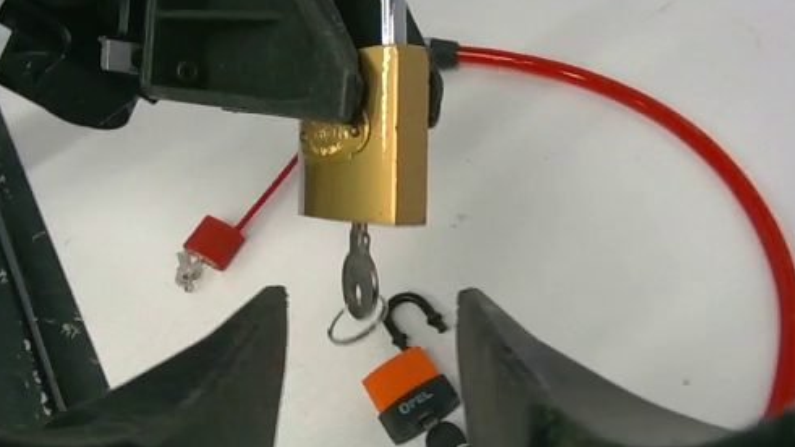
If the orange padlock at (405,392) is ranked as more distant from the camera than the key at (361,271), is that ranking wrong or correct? Correct
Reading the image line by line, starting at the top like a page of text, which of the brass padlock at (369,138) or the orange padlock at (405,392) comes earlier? The brass padlock
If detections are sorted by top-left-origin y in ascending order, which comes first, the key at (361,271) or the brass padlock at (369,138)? The brass padlock
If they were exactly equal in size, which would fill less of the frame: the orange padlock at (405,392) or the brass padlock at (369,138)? The orange padlock
